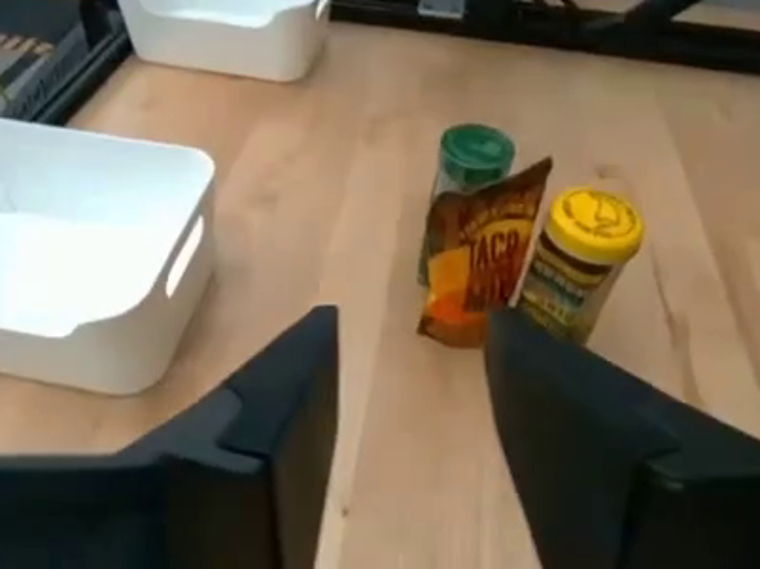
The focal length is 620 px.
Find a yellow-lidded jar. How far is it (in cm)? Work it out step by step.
Pixel: (590, 237)
Endpoints: (538, 240), (614, 278)
Size in pixels = √((614 − 538)² + (278 − 240)²) = 85 px
Physical size ≈ 4.2 cm
Distance = focal length × physical size ÷ size in pixels = 620 × 4.2 ÷ 85 = 30.6 cm
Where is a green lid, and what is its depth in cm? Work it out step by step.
Pixel: (477, 146)
Endpoints: (441, 155), (513, 155)
Size in pixels = 513 − 441 = 72 px
Physical size ≈ 4.1 cm
Distance = focal length × physical size ÷ size in pixels = 620 × 4.1 ÷ 72 = 35.3 cm
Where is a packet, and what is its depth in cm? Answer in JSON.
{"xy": [477, 222], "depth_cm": 32.3}
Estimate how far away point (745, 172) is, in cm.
53.3
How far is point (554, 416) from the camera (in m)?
0.076
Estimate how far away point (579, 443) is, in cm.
7.0
